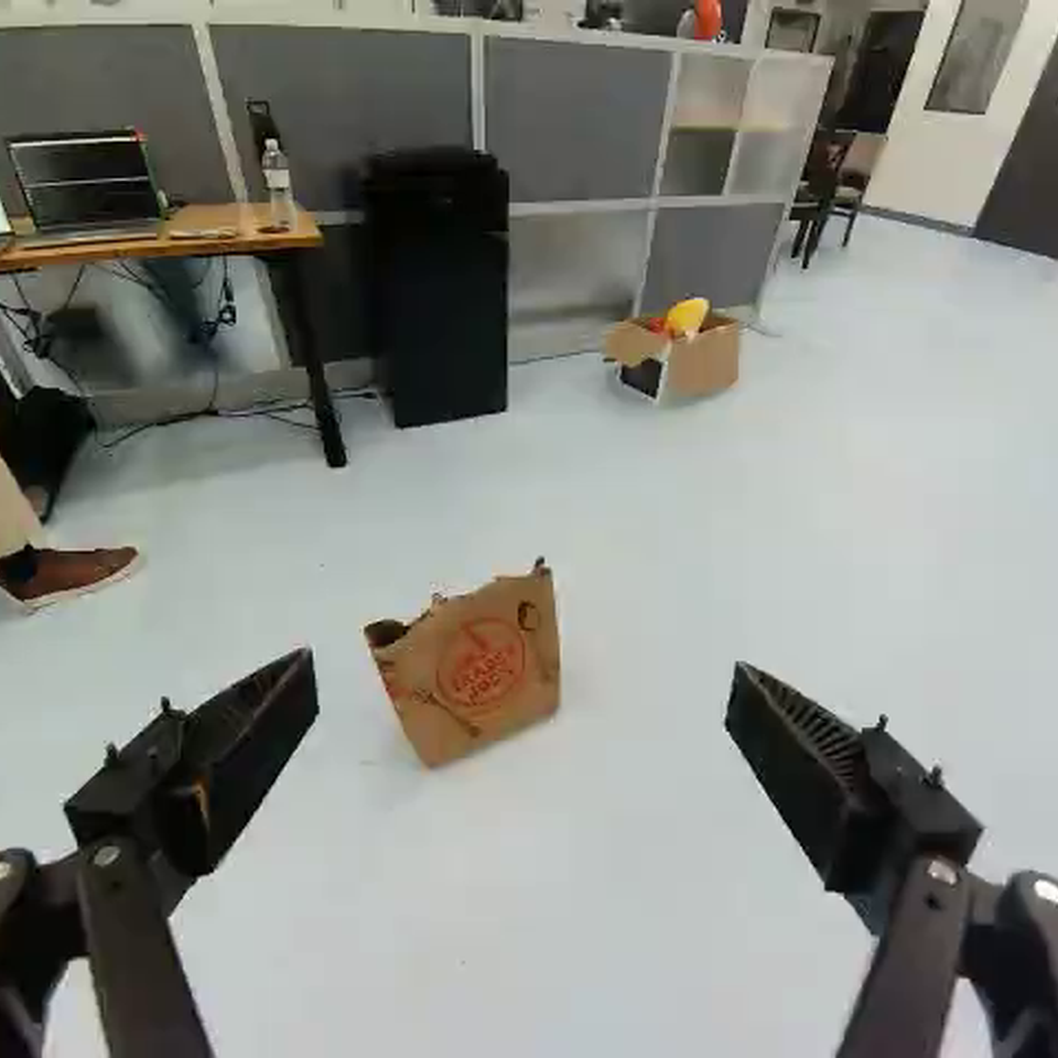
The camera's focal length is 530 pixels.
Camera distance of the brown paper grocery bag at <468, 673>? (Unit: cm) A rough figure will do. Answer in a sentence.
The distance between the lens and the brown paper grocery bag at <468, 673> is 93 cm.

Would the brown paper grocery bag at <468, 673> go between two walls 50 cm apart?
yes

